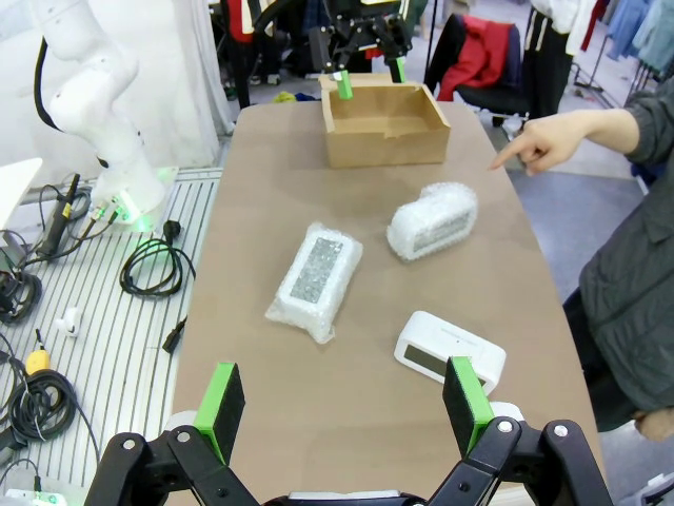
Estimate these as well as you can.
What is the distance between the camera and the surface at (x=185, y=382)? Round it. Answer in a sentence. The surface at (x=185, y=382) lies at roughly 0.49 m from the camera.
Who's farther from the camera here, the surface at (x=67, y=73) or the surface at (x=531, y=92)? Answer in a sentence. Between the surface at (x=67, y=73) and the surface at (x=531, y=92), the one lying at greater depth is the surface at (x=531, y=92).
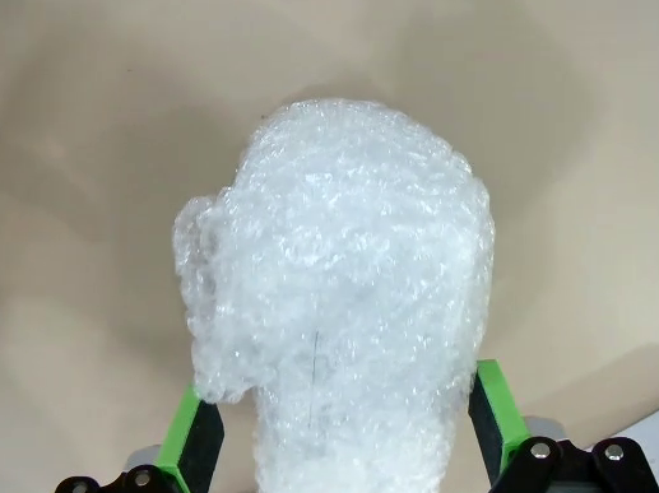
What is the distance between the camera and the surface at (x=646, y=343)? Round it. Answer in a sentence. The surface at (x=646, y=343) lies at roughly 0.21 m from the camera.
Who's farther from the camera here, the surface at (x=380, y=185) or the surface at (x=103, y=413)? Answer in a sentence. Between the surface at (x=380, y=185) and the surface at (x=103, y=413), the one lying at greater depth is the surface at (x=103, y=413).
